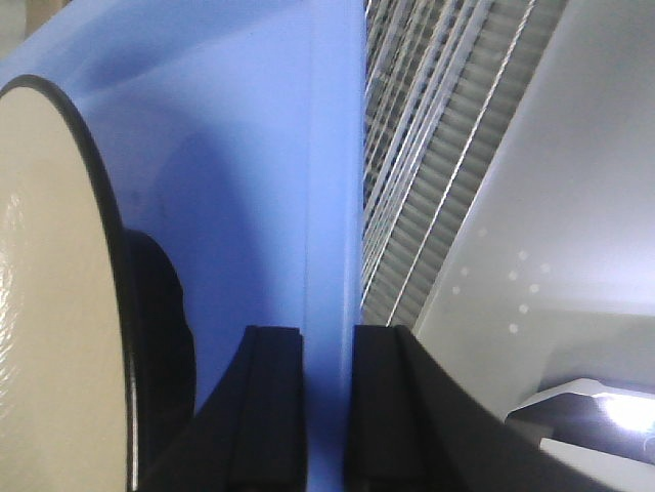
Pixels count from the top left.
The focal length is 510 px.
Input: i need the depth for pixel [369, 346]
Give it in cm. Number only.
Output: 10.2
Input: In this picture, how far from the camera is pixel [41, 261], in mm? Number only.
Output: 197
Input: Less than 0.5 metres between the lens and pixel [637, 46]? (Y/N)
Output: N
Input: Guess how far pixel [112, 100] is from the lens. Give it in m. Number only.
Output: 0.242
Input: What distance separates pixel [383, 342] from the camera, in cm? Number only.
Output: 10.3
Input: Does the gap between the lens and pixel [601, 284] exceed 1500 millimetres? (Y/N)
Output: N
